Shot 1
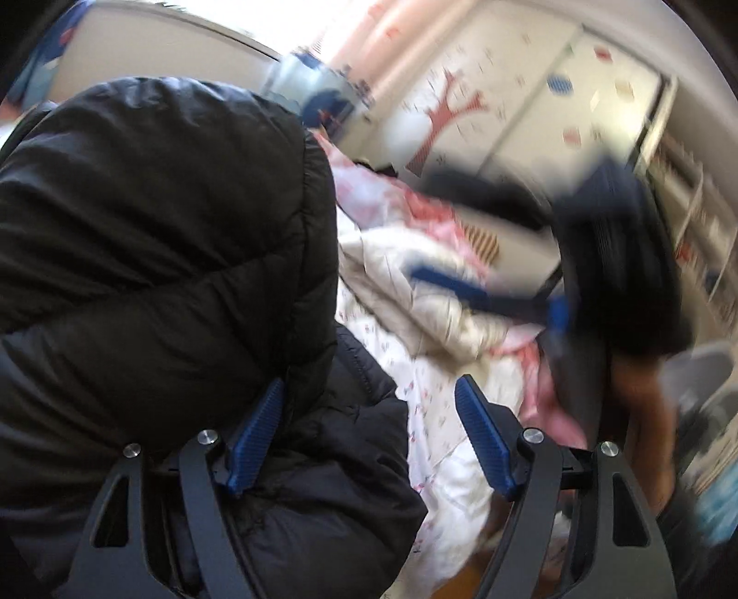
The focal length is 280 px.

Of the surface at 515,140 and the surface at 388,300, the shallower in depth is the surface at 388,300.
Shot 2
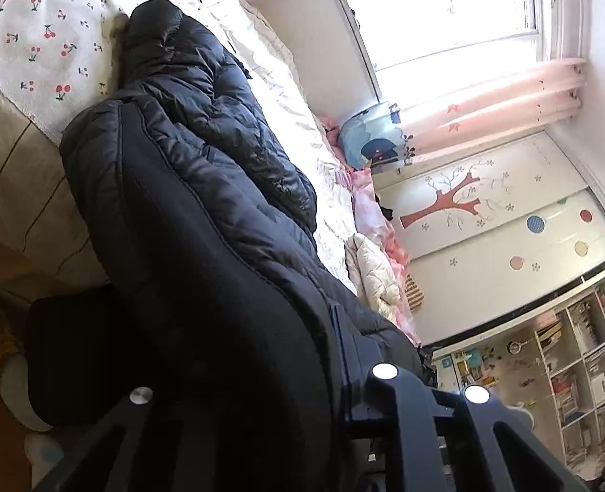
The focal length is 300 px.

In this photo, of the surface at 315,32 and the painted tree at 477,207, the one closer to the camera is the surface at 315,32.
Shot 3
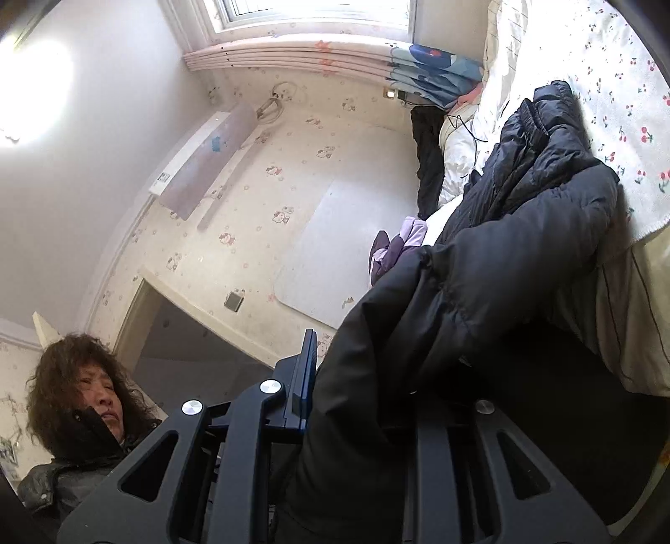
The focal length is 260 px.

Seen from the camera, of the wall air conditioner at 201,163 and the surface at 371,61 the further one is the wall air conditioner at 201,163.
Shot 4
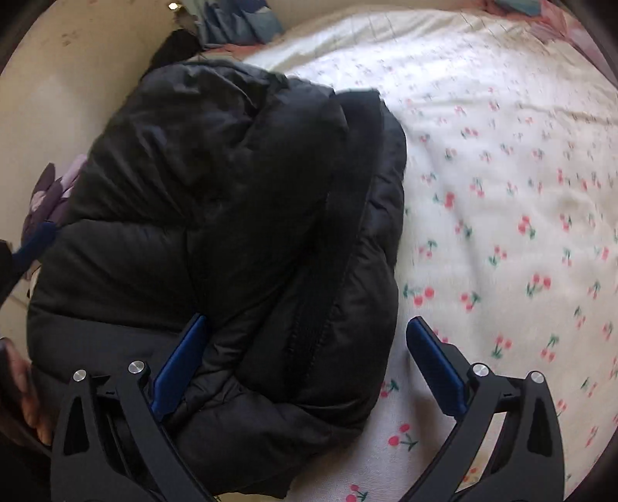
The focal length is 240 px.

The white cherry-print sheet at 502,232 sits 12.3cm from the camera.
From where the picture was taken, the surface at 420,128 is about 20.5cm away.
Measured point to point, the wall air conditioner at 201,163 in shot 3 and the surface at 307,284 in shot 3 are 107.3cm apart.
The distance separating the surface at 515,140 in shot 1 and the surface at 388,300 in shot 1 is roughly 129.0cm.
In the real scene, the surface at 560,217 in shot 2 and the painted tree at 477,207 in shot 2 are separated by 69.2cm, point to point.
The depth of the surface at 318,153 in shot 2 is 132.5cm.
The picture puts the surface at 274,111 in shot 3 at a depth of 181.2cm.
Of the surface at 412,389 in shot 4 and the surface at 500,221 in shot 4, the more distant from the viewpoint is the surface at 500,221 in shot 4.
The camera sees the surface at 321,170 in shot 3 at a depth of 156.7cm.
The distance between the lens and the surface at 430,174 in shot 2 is 219.6cm.
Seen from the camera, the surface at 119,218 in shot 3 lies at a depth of 156.6cm.
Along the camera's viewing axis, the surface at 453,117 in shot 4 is 19.3cm out.
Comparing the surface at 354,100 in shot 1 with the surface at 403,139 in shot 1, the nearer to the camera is the surface at 354,100 in shot 1.
